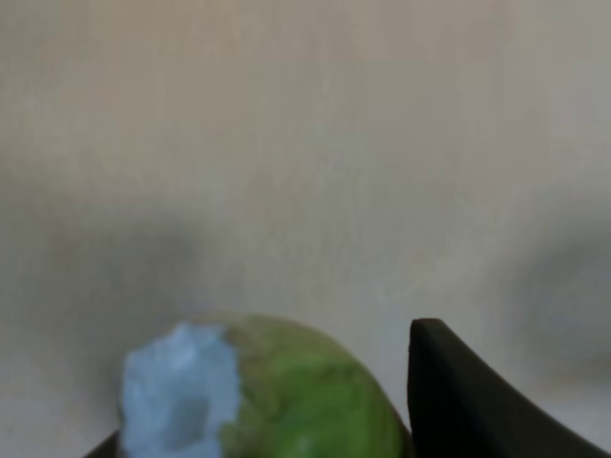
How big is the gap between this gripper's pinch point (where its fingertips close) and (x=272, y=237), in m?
0.08

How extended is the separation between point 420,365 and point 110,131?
0.13m

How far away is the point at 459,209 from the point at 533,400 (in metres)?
0.08

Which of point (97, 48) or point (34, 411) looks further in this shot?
point (34, 411)

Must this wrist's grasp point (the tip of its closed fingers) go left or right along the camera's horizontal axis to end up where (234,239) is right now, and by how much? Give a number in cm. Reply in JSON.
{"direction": "left", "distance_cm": 2.8}

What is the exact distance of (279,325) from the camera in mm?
195

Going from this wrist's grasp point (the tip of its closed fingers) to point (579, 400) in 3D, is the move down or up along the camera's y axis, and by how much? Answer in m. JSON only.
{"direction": "down", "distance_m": 0.034}

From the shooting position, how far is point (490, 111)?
0.19 m

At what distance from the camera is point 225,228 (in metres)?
0.19

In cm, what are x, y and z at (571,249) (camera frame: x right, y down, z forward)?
(9.0, 0.7, 20.1)

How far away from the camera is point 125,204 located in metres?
0.19

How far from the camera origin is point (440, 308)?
20.3cm

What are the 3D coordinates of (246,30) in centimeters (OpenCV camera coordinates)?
(-1.9, -6.2, 18.1)

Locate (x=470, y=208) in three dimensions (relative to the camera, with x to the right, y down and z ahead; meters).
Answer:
(0.054, -0.007, 0.196)

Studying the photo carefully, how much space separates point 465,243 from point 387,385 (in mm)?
57

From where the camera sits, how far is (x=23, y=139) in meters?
0.18

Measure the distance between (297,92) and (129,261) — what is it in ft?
0.26

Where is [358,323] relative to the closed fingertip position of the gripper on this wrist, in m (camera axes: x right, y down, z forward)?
(0.014, 0.005, 0.082)

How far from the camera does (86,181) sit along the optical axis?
0.19 metres

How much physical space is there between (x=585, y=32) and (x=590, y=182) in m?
0.05

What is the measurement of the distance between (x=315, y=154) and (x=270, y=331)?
0.06 meters

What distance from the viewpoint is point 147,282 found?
0.637ft

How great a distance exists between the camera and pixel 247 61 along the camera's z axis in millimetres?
183
